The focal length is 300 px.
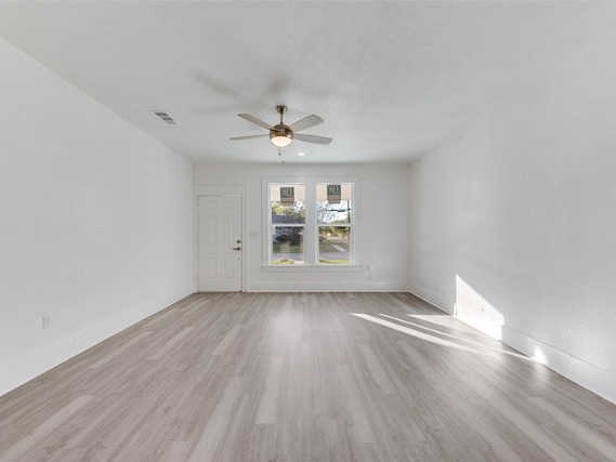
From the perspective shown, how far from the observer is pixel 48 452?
1606mm

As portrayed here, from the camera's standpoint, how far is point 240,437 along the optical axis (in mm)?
1738

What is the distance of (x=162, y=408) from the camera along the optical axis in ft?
6.65

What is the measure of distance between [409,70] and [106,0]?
2271 millimetres

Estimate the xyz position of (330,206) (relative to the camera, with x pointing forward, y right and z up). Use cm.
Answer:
(640, 48, 53)

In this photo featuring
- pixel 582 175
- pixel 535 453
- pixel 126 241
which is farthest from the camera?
pixel 126 241

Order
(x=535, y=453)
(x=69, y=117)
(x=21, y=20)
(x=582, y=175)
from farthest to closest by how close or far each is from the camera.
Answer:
(x=69, y=117) → (x=582, y=175) → (x=21, y=20) → (x=535, y=453)

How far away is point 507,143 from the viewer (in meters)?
3.28

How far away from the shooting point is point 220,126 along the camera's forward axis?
3.91 metres

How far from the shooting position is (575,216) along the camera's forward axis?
2479mm

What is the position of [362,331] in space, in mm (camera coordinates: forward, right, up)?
(3684, 655, -1226)

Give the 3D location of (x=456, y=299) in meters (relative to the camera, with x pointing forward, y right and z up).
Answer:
(4.39, 2.14, -0.98)

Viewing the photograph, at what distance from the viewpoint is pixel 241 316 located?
435 centimetres

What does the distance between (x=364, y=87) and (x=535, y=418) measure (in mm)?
2910

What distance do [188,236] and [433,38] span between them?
521 centimetres

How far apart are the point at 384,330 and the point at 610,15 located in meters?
3.31

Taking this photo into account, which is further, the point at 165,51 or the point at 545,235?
the point at 545,235

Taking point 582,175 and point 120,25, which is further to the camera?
point 582,175

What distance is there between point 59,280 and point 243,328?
77.4 inches

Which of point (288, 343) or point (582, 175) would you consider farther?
point (288, 343)

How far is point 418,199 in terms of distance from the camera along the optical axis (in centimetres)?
583

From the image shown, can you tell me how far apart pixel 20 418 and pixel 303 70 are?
3.25m

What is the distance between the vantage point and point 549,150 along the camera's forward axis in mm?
2727
